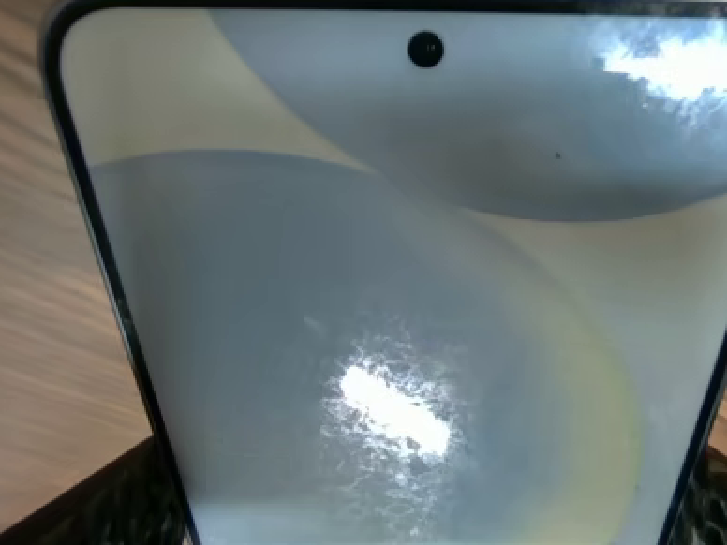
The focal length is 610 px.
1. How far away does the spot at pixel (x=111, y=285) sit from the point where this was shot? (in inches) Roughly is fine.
3 in
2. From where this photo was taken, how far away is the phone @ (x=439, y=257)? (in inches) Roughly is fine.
3 in
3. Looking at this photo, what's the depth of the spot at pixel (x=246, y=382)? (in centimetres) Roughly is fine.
8 cm
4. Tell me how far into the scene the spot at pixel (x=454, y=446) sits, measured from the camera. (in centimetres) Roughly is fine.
8 cm
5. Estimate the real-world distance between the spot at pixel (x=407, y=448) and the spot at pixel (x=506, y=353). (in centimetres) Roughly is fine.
2 cm
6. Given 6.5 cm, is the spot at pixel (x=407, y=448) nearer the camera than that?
no
